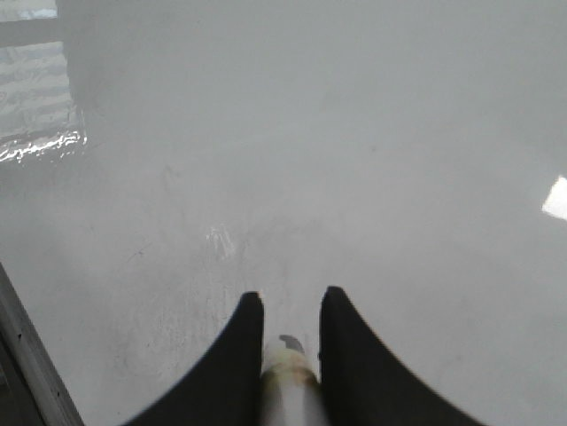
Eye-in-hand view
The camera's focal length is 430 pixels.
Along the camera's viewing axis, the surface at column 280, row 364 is 9.5 cm out.
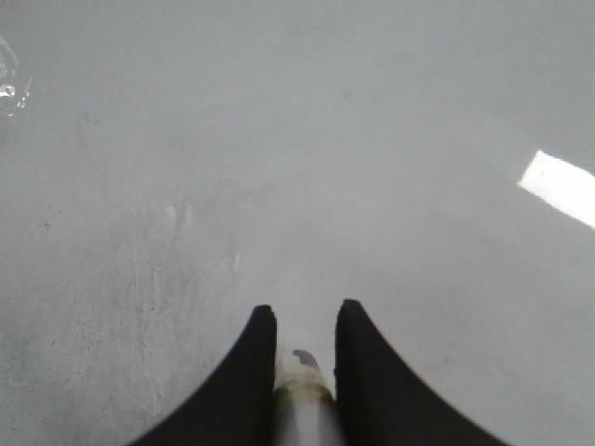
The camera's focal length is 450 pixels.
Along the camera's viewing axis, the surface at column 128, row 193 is 24.5 cm out.
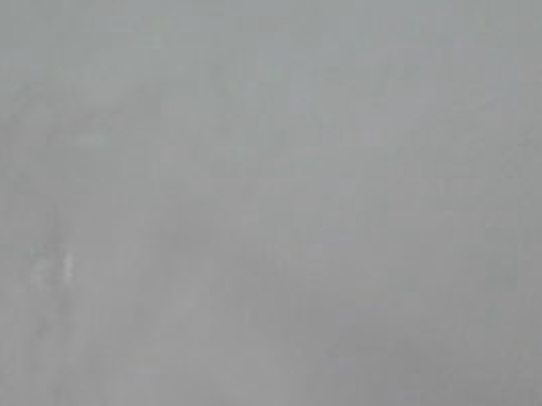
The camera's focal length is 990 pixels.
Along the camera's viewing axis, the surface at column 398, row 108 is 19.2 cm out.
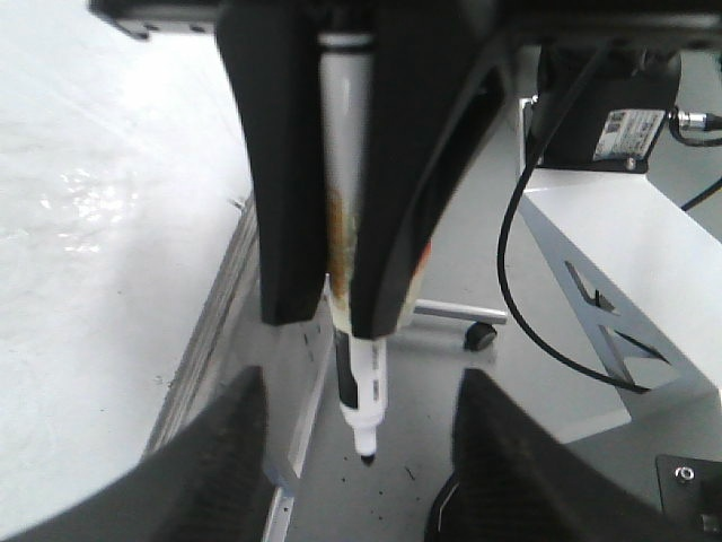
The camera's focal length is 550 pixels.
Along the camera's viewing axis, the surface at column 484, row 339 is 114.7 cm out.
